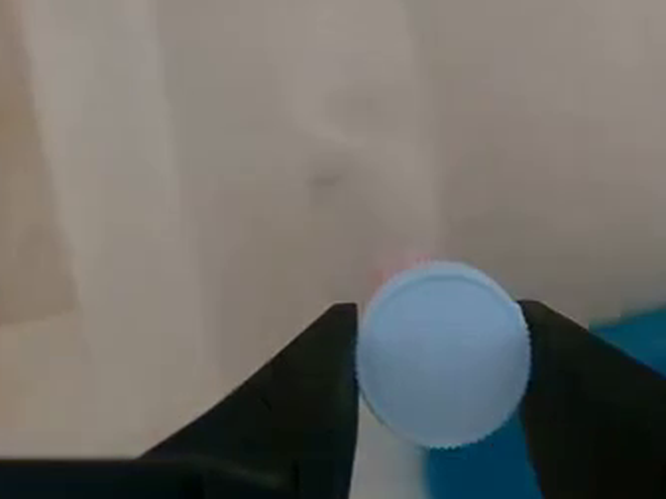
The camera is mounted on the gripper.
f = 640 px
The camera is separated from the surface at (0,335) by 24.6 cm.
The estimated depth of the surface at (458,474) from the camera is 25.0 cm.
The depth of the surface at (643,40) is 24.1 cm.
